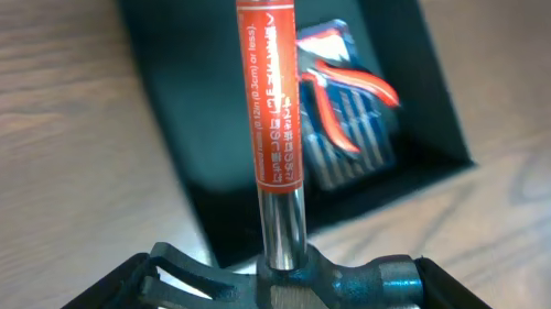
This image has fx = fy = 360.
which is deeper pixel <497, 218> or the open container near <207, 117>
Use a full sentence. Comparing the open container near <207, 117> and pixel <497, 218>, the more distant object is pixel <497, 218>.
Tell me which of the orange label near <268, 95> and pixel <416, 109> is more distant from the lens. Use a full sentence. Checking the orange label near <268, 95> against pixel <416, 109>, the farther from the camera turns out to be pixel <416, 109>.
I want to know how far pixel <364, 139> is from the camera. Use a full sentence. The distance between the lens and pixel <364, 139> is 31.2 cm.
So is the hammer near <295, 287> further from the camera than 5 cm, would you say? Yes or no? Yes.
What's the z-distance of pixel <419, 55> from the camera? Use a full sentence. Seen from the camera, pixel <419, 55> lies at a depth of 27.3 cm.
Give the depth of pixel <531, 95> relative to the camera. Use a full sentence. From the lens, pixel <531, 95> is about 36.7 cm away.
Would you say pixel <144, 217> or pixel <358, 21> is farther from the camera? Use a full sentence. Between pixel <144, 217> and pixel <358, 21>, the more distant from the lens is pixel <358, 21>.
